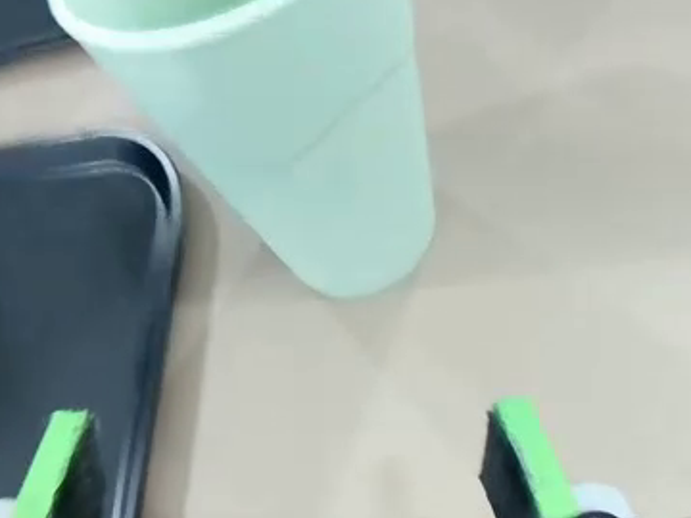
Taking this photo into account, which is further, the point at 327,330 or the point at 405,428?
the point at 327,330

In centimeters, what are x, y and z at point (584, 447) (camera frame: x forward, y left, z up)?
(22.3, -8.2, -6.5)

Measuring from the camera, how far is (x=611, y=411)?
226 millimetres

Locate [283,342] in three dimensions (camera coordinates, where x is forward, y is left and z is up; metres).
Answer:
(0.268, 0.024, -0.032)

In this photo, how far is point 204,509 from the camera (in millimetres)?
245

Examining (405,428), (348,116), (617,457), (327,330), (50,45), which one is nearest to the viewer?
(348,116)

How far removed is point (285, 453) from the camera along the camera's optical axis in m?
0.248

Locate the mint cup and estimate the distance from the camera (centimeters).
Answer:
(256, 66), 13.9 centimeters

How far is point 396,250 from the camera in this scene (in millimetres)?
247

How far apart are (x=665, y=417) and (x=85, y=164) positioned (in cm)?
28.4

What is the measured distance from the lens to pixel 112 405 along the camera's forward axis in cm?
27.0

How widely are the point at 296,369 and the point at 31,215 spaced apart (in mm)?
167

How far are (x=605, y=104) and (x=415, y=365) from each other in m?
0.137

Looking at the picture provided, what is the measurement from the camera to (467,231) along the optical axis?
26.9 cm

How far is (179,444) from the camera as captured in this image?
25.9 cm

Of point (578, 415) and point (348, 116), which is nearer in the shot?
point (348, 116)

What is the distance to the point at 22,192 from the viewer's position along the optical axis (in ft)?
1.101

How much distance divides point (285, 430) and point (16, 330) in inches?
5.56
